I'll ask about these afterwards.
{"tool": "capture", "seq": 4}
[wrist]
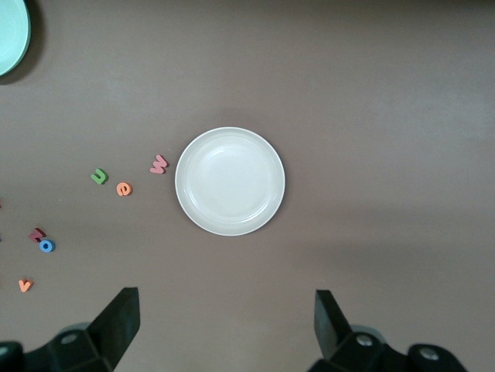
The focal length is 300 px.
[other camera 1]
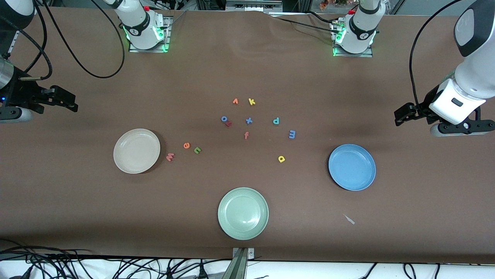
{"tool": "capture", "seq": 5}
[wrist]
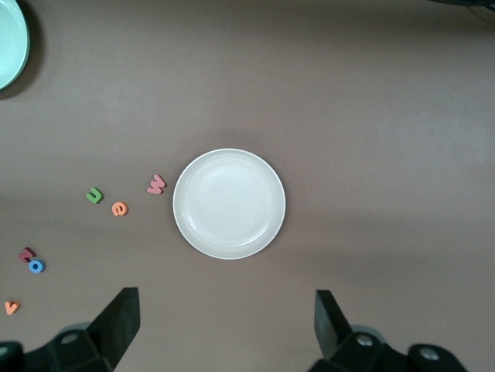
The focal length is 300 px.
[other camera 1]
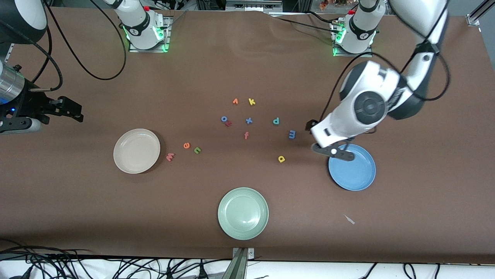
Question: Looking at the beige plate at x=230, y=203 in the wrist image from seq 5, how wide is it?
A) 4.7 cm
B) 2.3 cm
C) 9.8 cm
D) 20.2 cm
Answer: D

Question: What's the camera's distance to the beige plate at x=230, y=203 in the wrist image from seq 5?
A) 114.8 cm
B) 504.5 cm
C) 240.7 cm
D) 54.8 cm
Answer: D

